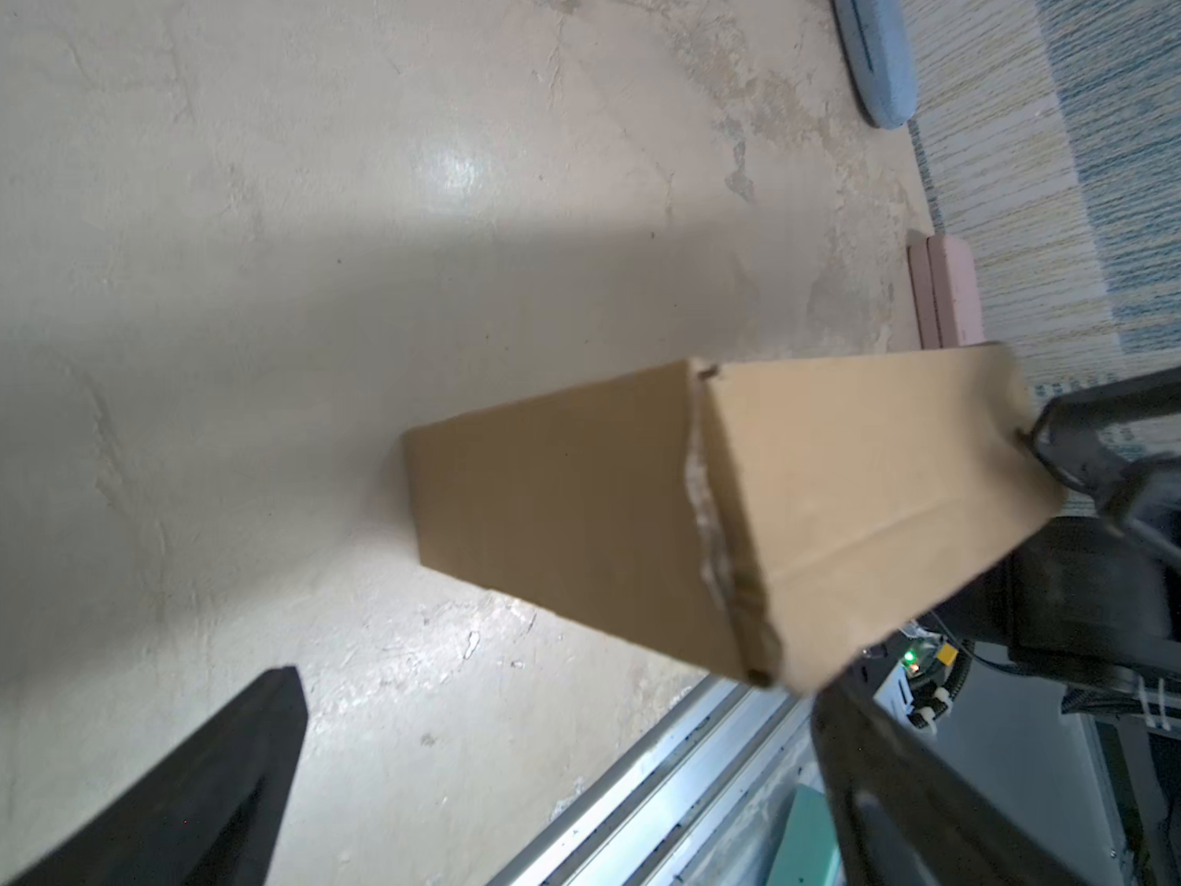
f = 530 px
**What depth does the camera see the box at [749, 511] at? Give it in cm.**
8.6 cm, roughly.

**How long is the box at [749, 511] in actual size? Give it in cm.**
About 20.1 cm.

